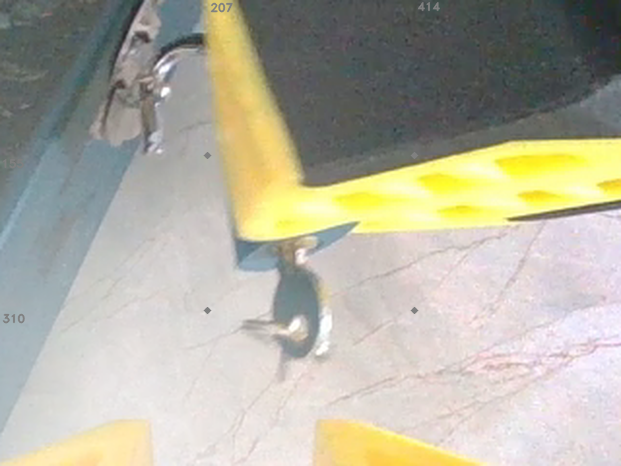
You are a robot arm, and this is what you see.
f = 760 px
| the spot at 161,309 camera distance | 172 millimeters |
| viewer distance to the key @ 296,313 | 118 millimeters |
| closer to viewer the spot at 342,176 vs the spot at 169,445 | the spot at 342,176 |
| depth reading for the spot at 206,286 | 176 millimeters |
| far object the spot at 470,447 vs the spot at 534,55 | the spot at 470,447 |
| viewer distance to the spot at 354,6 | 79 millimeters |
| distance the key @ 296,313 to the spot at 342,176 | 41 millimeters |
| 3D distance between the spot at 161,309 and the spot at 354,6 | 108 millimeters |
